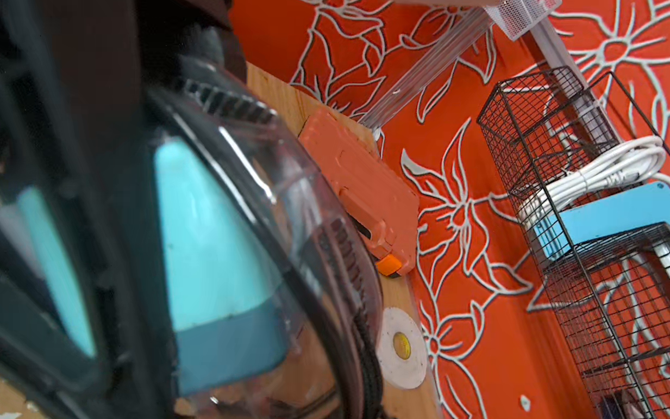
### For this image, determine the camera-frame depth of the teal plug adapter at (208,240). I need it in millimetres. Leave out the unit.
73

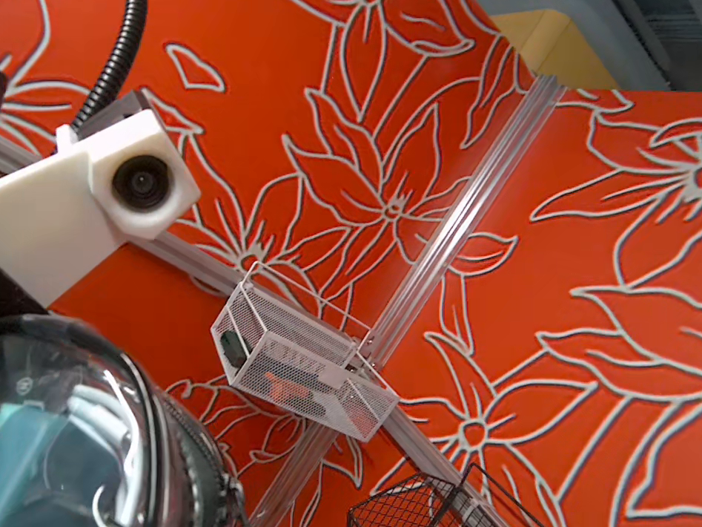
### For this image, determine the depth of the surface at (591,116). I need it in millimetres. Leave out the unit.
818

